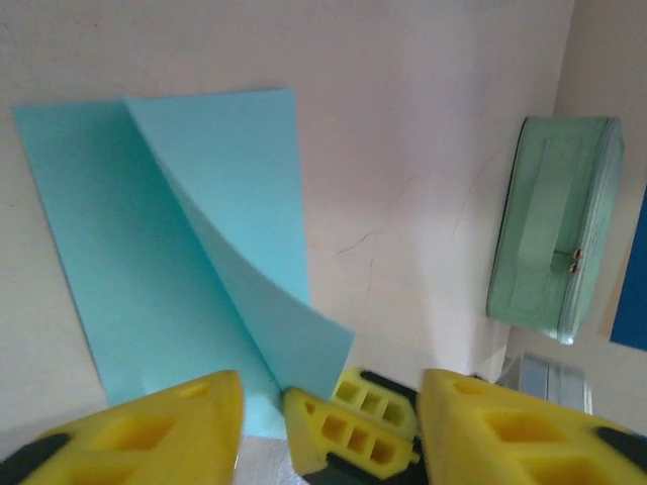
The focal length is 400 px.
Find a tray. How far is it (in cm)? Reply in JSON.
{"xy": [551, 232], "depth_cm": 41.5}
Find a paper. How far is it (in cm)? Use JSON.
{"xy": [181, 253], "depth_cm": 14.2}
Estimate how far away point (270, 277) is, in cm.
18.1
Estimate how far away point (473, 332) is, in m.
0.459
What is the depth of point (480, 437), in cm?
6.2
